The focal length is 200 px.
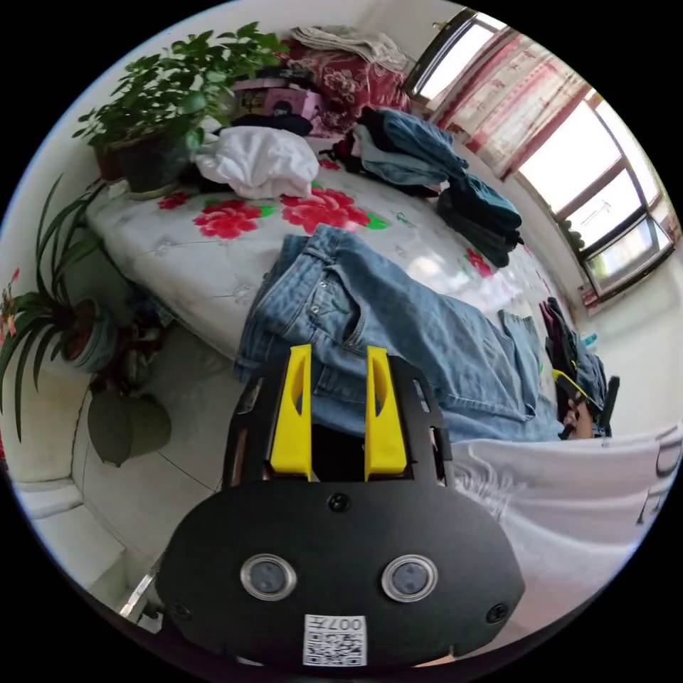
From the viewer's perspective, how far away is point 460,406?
13.49 inches

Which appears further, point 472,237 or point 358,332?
point 472,237

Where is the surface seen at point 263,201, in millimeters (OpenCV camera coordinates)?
(-198, -352, 385)

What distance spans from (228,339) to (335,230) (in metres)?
0.27

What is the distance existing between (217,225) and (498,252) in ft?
3.37

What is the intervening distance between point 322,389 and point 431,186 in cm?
87.6

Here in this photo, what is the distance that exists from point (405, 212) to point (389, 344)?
1.743 feet

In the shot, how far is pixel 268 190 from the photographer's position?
36.1cm

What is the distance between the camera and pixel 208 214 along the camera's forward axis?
32.3cm

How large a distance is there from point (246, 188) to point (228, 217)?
7.8 centimetres

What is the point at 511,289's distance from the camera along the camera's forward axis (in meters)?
0.72

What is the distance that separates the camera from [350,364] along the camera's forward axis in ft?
0.95

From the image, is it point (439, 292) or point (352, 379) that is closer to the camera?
point (352, 379)

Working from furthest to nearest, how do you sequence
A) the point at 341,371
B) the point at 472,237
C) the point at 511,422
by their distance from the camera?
the point at 472,237 > the point at 511,422 > the point at 341,371

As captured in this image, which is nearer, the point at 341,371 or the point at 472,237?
the point at 341,371

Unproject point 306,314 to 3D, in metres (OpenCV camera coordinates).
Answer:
(-0.056, -0.047, 0.280)

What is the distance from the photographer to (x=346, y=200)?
476mm

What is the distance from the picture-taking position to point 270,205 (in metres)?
0.39

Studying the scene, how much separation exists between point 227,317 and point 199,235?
0.663 feet

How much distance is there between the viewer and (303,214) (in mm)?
406

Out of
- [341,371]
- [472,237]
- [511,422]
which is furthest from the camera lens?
[472,237]

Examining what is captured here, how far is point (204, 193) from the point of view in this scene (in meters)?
0.34

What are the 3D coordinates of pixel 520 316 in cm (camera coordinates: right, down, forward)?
(75.6, -13.4, 65.9)
